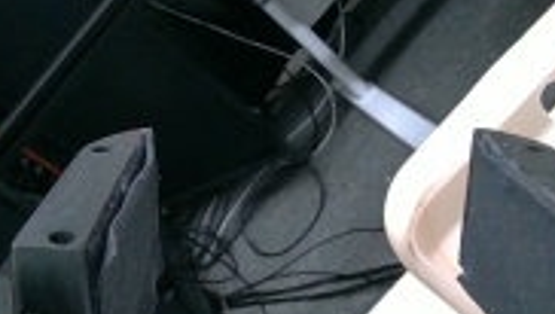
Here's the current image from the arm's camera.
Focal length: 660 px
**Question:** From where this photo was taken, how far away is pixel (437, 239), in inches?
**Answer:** 5.2 in.

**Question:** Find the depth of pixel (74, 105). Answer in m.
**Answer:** 1.600 m.

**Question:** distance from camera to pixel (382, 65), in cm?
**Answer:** 171.4 cm.

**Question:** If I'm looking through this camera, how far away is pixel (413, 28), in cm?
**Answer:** 171.6 cm.

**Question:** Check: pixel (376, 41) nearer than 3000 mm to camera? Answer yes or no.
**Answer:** Yes.

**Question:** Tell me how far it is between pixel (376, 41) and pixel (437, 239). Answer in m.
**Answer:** 1.731 m.

